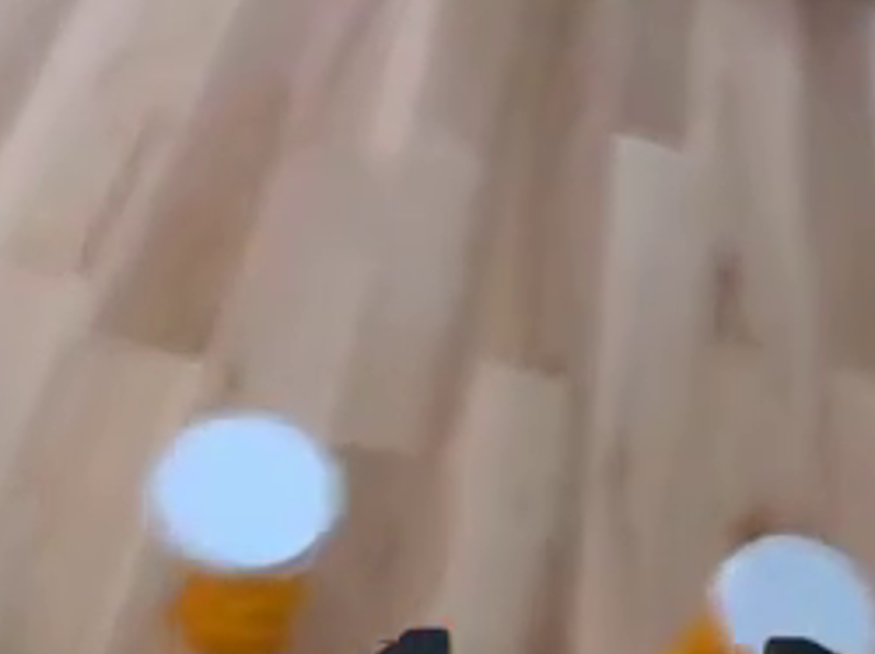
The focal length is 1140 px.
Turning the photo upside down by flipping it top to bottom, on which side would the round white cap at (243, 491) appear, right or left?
left

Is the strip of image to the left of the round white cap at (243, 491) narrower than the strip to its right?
yes

